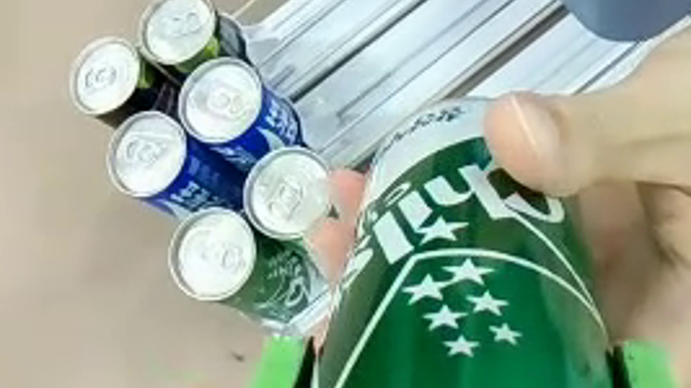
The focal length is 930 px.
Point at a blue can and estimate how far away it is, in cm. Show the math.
Location: (226, 107)
Edge pixels: (212, 145), (265, 89)
Size in pixels = √((265 - 212)² + (145 - 89)²) = 77 px
Actual size ≈ 4.4 cm
Depth = focal length × actual size / size in pixels = 930 × 4.4 / 77 = 53.1 cm
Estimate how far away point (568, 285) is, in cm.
14.1
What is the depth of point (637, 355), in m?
0.139
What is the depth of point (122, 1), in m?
0.727
